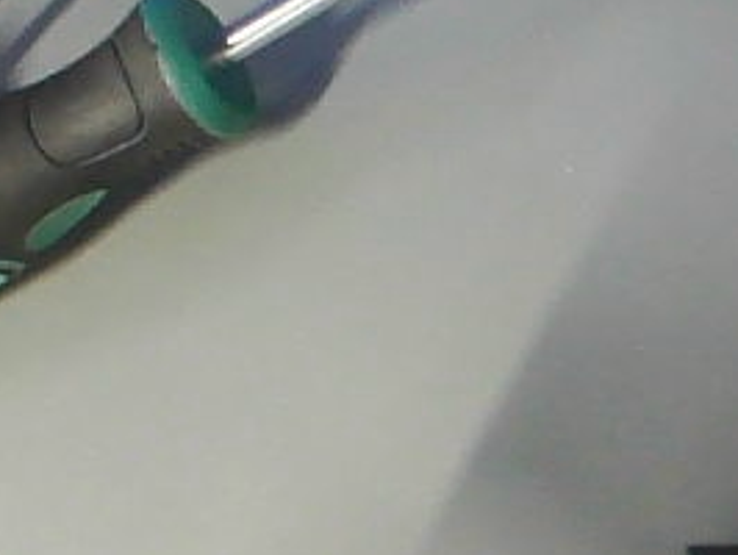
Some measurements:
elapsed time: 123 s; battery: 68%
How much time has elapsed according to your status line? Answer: 123 seconds.
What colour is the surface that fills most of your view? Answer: The surface is a pale grey.
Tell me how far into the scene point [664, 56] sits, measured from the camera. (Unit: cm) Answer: 19.9 cm
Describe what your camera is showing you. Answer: A black and green handled tool with a shiny metal shaft, which looks like a screwdriver, lies at the upper left of a plain grey surface with a shadow on the right.
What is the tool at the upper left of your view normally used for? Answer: Turning screws.
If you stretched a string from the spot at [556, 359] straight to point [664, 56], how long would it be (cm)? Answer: 4.8 cm
